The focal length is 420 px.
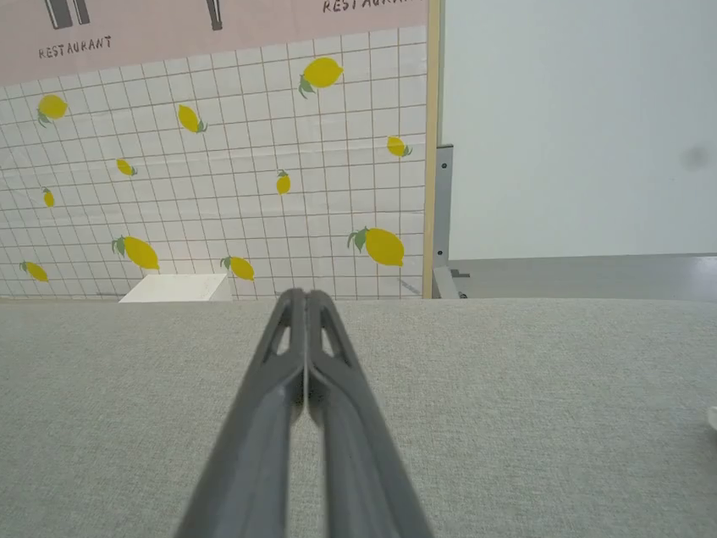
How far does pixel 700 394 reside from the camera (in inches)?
11.99

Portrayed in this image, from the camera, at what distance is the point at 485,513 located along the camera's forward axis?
22.1cm

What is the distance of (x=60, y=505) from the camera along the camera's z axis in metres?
0.21

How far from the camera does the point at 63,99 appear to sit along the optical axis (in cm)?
79.6

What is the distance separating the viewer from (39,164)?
2.843 ft

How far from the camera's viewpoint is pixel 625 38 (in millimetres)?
893

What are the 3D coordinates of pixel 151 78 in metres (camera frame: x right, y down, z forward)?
(-0.413, -0.385, 0.774)

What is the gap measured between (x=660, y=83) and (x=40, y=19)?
127.2 centimetres

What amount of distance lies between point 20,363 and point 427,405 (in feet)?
1.15

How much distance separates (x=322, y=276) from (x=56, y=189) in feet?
2.23

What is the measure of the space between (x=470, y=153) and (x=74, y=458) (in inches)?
38.00

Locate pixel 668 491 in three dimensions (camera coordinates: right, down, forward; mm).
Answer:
(157, 114, 234)

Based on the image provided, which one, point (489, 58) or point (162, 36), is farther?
point (489, 58)

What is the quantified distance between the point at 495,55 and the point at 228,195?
0.64 m

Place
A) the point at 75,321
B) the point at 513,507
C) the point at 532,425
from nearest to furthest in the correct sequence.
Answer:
1. the point at 513,507
2. the point at 532,425
3. the point at 75,321

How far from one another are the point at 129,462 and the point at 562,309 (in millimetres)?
370

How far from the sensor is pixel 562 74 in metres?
0.93

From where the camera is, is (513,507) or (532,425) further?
(532,425)

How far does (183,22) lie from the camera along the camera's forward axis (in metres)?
0.73

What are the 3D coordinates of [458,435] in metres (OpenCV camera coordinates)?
(0.059, 0.101, 0.266)

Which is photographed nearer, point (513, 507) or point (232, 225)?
point (513, 507)

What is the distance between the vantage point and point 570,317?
392 millimetres

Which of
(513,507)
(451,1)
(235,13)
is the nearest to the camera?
(513,507)
